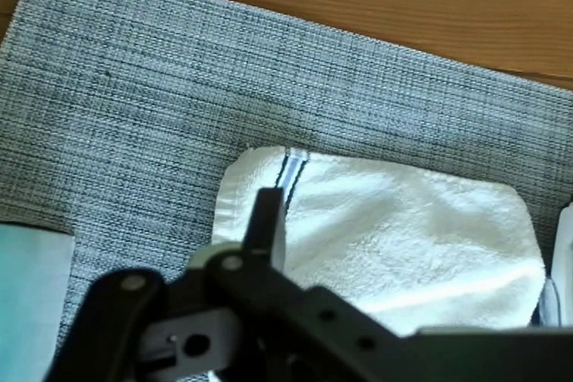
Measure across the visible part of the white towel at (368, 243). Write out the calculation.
True size: about 21.2 cm
Edge pixels: (214, 213), (544, 278)
Size in the image = sqrt((544 - 214)^2 + (278 - 213)^2) = 336 px
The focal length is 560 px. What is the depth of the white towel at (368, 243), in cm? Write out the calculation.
Distance from the camera = focal length * true size / size in the image = 560 * 21.2 / 336 = 35.3 cm
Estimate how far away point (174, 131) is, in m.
0.38
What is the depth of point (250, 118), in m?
0.39
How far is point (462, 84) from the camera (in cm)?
40.8
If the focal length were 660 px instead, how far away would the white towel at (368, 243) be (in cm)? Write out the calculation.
Distance from the camera = focal length * true size / size in the image = 660 * 21.2 / 336 = 41.6 cm
